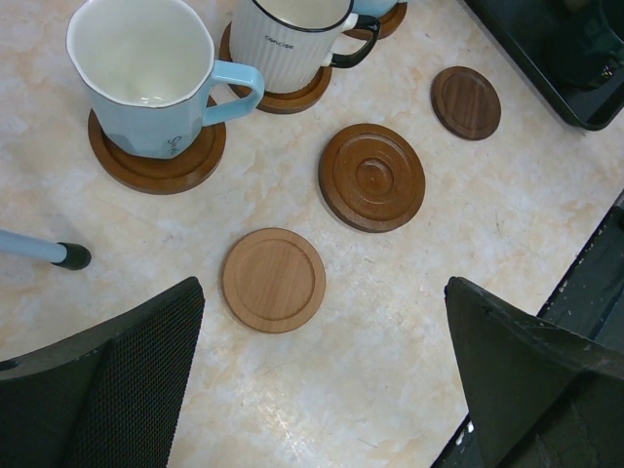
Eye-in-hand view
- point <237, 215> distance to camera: 0.371 m.
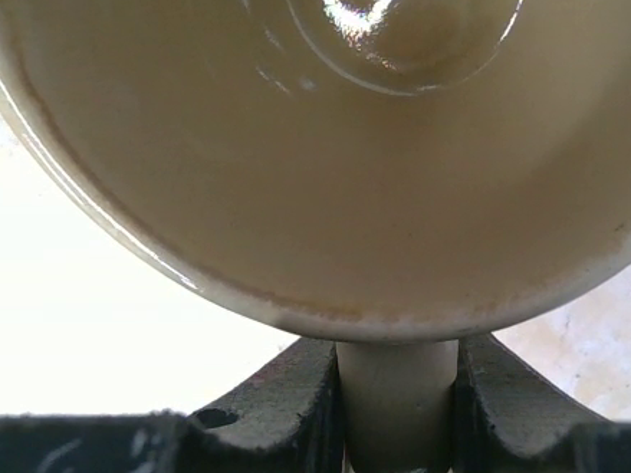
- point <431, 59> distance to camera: 0.130 m.
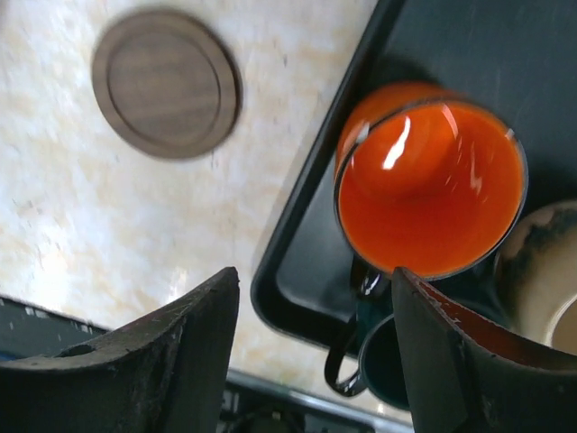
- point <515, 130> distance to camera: 0.235 m.
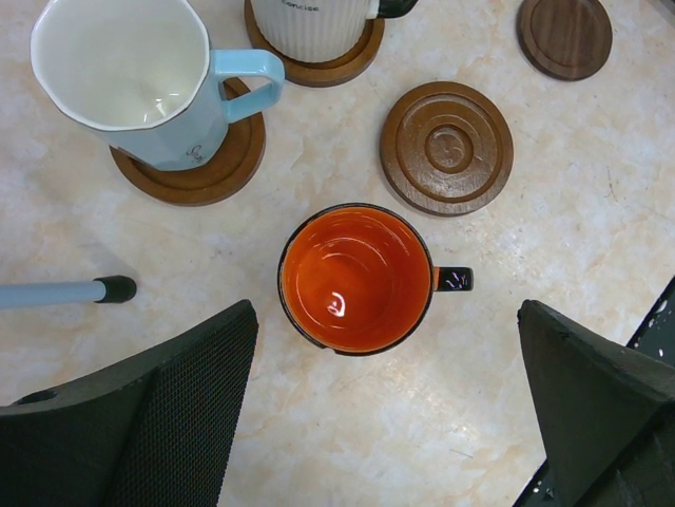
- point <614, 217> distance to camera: 0.371 m.
